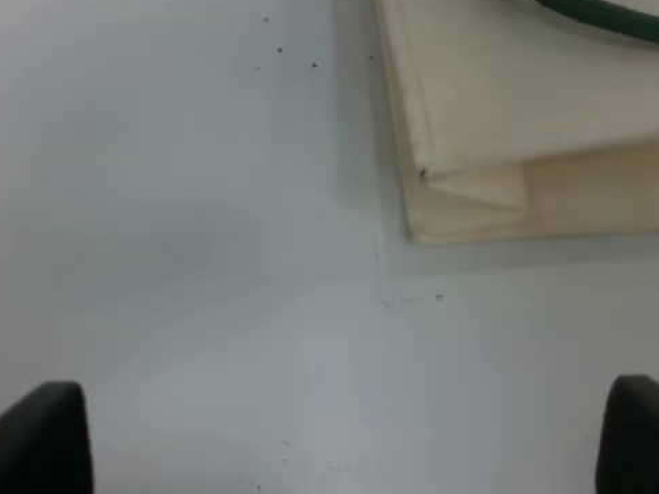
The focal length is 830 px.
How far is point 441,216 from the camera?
1.330 feet

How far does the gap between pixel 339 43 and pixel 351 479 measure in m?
0.252

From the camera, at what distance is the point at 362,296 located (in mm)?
396

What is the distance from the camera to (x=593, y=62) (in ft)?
1.412

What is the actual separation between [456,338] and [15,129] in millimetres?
255

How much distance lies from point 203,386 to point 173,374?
1.5cm

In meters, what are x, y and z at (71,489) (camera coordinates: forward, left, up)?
(0.115, 0.035, -0.033)

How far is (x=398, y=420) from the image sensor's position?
14.34 inches

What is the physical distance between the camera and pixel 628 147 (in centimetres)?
38.1

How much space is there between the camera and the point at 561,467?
356 millimetres

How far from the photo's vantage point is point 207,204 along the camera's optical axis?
16.57 inches

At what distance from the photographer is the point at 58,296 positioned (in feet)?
1.286

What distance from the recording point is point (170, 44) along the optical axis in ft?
1.565

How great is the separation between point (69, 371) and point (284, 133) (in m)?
0.166

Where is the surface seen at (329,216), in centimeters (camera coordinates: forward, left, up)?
(41.9, 0.0, 1.5)

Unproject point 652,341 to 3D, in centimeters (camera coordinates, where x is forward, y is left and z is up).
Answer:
(38.9, -14.9, -4.4)

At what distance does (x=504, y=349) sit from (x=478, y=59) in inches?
6.07

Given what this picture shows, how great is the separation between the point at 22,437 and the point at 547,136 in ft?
1.047
